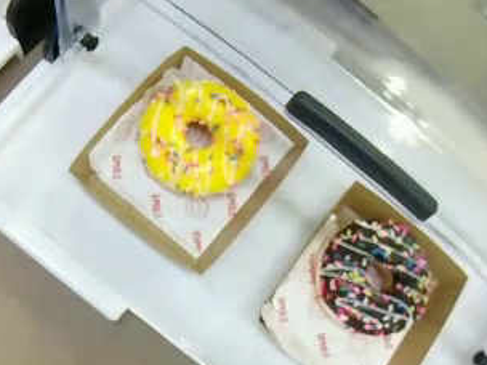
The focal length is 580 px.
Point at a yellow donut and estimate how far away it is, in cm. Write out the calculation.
Pixel: (201, 128)
Edges: (140, 138), (258, 138)
Size in pixels = 258 - 140 = 118 px
Real size: about 9.2 cm
Depth = focal length * real size / size in pixels = 580 * 9.2 / 118 = 45.2 cm
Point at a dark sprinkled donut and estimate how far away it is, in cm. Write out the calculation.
Pixel: (375, 271)
Edges: (373, 221), (373, 335)
Size in pixels = 335 - 221 = 114 px
Real size: about 8.9 cm
Depth = focal length * real size / size in pixels = 580 * 8.9 / 114 = 45.3 cm
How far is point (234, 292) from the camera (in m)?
0.454
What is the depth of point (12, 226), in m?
0.419
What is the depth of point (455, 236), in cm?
29.0
